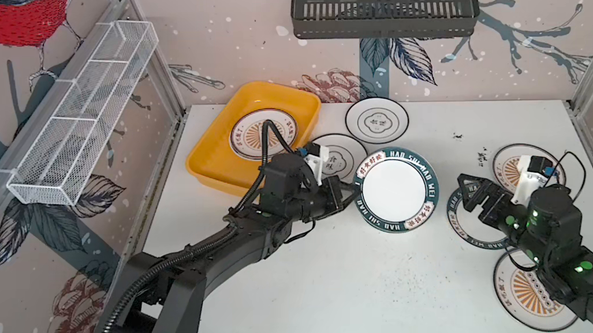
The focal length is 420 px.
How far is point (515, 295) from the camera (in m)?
0.868
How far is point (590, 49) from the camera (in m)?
1.121
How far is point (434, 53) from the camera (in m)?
1.147
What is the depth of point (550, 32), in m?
1.091
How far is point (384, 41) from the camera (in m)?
1.118
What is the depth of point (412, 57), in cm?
115.9
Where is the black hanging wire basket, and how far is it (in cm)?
(446, 6), 95.0 cm
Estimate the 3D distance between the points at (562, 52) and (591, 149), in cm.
28.8
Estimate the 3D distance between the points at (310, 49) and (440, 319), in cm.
73.3
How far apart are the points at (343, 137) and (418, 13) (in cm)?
37.7
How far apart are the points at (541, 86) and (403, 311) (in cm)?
76.5
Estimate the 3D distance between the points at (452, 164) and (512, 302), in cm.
37.1
